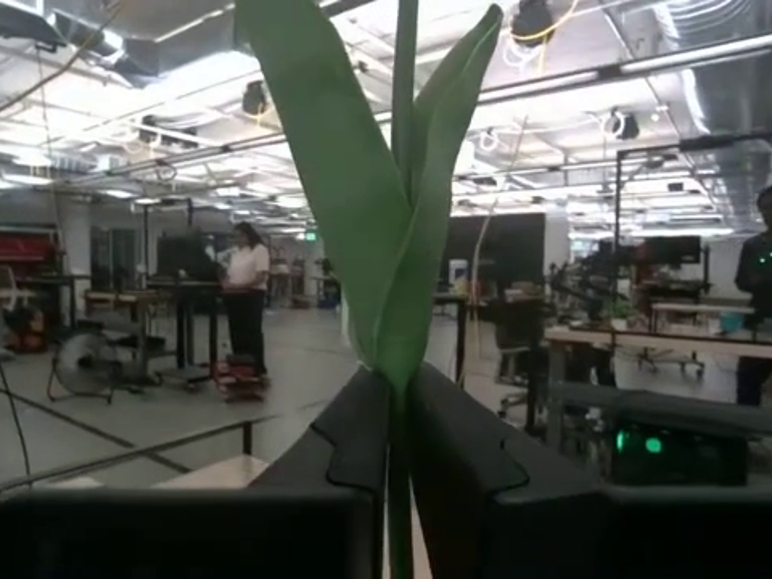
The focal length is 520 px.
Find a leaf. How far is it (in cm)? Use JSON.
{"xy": [330, 127], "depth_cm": 10.3}
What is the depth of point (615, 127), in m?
4.89
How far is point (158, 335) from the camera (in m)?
4.83
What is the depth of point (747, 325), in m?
2.48
